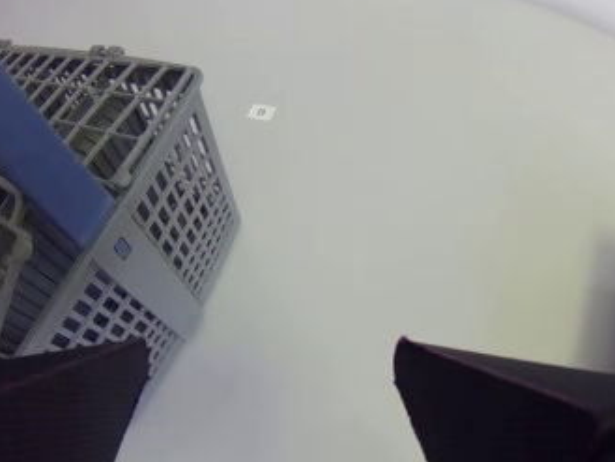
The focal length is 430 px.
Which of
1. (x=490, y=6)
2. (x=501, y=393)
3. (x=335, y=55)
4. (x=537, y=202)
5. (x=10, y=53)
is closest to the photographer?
(x=501, y=393)

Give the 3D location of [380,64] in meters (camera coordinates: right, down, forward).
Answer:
(0.060, -0.134, 0.322)

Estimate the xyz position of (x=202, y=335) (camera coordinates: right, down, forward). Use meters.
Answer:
(-0.057, 0.058, 0.225)

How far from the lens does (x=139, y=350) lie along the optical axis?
0.094m

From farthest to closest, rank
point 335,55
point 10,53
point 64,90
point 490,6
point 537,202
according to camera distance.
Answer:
1. point 490,6
2. point 335,55
3. point 537,202
4. point 10,53
5. point 64,90

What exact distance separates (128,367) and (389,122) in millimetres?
251

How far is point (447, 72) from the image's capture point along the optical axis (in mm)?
316

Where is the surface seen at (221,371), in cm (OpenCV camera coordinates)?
(-4.5, 7.5, 21.5)

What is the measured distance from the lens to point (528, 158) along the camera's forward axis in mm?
273

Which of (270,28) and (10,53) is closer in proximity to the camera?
(10,53)

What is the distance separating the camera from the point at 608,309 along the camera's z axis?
0.713 ft

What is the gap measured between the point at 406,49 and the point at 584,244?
0.688 ft

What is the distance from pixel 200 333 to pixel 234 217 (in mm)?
68

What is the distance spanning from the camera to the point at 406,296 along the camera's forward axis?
231 millimetres

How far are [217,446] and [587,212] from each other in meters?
0.277

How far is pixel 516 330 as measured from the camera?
0.713 feet

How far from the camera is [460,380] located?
74mm

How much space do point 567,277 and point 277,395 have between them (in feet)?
0.617

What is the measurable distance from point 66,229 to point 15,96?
44mm

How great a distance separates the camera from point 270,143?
0.944 ft

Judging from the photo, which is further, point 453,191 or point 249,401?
point 453,191

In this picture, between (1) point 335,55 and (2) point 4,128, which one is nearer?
(2) point 4,128

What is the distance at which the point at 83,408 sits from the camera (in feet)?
0.222
